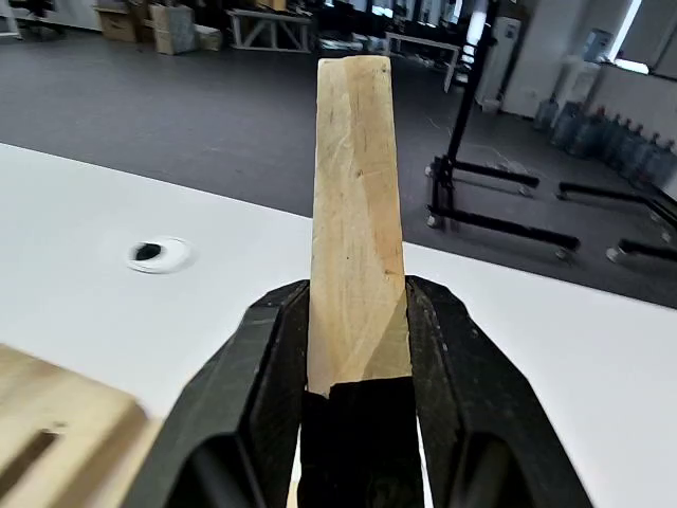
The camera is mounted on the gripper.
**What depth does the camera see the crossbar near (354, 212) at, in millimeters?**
~104 millimeters.

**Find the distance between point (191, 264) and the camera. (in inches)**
~12.7 inches.

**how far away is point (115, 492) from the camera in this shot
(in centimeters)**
~15.8 centimeters.

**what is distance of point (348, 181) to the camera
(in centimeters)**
~10.9 centimeters.

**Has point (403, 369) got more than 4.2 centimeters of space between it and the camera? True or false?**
True.

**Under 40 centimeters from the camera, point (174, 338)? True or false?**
True.

